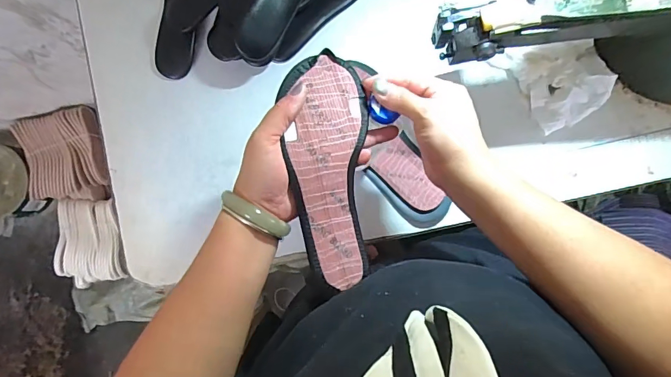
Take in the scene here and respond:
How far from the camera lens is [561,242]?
0.311 m

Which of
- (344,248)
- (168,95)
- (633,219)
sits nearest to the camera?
(344,248)

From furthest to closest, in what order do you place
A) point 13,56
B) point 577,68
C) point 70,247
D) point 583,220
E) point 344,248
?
point 70,247 → point 13,56 → point 577,68 → point 344,248 → point 583,220

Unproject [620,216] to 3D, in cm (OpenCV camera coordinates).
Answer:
(72.9, 7.1, 107.0)

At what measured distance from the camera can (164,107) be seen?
0.593m

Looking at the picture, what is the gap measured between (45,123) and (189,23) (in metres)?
0.860

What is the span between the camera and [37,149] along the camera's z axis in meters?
1.137

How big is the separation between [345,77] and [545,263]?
235 mm

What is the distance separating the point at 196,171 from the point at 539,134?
47.6 centimetres

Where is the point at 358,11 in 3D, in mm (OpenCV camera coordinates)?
(32, -250, 590)

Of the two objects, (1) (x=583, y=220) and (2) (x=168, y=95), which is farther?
(2) (x=168, y=95)

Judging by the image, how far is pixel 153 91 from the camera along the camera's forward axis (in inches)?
23.37

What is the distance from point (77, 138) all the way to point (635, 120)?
1.266 meters

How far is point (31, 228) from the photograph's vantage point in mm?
1416

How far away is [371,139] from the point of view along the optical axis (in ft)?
1.320

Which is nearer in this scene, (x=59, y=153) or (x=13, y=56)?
(x=13, y=56)

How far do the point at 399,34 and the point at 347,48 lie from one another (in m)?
0.079

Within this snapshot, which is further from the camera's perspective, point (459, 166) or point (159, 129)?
point (159, 129)

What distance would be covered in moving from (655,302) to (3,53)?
3.831 ft

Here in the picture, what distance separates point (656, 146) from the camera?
551 mm

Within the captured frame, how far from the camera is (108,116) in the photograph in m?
0.603

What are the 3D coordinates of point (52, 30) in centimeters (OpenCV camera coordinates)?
(-56.3, -31.4, 82.7)

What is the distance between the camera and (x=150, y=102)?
0.593 metres
